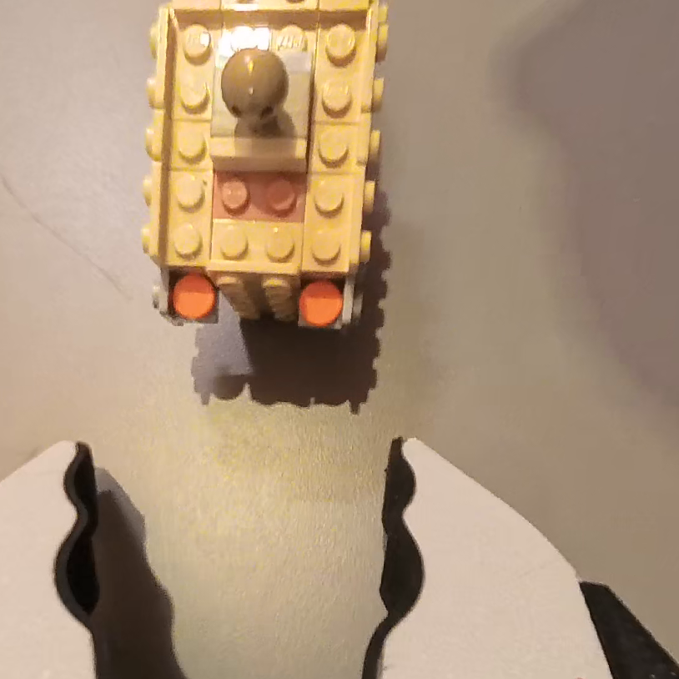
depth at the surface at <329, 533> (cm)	13.8
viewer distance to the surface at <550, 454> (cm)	14.8
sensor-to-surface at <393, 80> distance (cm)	18.8
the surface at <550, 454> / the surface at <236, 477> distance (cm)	6.7
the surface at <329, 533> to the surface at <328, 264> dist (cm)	5.6
